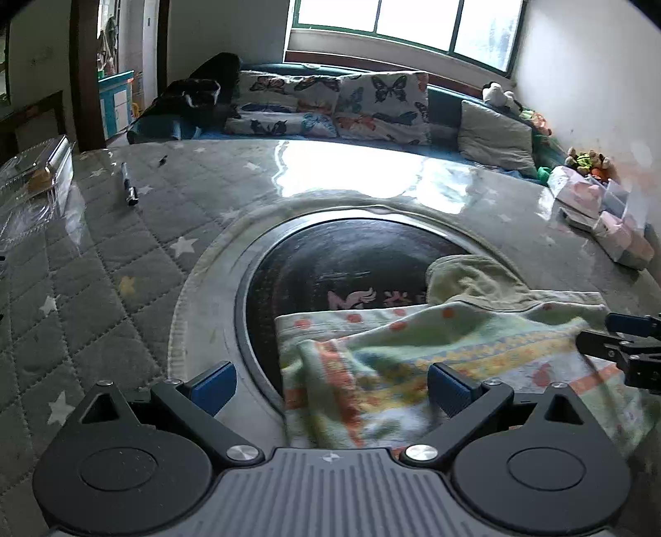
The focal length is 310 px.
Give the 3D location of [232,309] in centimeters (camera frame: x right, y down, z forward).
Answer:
(-6.8, 1.3, 20.1)

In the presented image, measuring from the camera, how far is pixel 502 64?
2.062 metres

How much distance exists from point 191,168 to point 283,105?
1.450 meters

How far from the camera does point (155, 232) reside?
0.246m

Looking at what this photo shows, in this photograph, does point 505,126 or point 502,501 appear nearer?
point 502,501

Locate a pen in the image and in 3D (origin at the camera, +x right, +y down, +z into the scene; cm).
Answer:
(128, 186), at (-23.8, -12.2, 28.5)

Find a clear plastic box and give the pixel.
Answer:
[37,178]

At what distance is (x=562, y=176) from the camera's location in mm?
483

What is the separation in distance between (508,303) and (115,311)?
30.3 cm

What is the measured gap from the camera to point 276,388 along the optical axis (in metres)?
0.166

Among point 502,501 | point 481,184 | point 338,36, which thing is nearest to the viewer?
point 502,501

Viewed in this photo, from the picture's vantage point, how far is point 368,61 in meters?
1.750

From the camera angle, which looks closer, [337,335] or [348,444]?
[348,444]

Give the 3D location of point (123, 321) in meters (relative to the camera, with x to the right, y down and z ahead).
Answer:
(-0.144, 0.021, 0.174)

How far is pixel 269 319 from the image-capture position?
0.657 feet

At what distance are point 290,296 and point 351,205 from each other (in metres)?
0.148

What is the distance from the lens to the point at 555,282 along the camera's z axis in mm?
274

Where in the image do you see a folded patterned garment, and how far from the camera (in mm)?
(386, 371), 163 mm

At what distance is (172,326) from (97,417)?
117mm

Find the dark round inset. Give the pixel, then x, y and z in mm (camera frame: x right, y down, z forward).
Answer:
(351, 264), at (15, -21, 249)

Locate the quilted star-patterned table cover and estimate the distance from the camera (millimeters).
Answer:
(103,269), 204 millimeters

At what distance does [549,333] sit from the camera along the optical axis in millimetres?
193
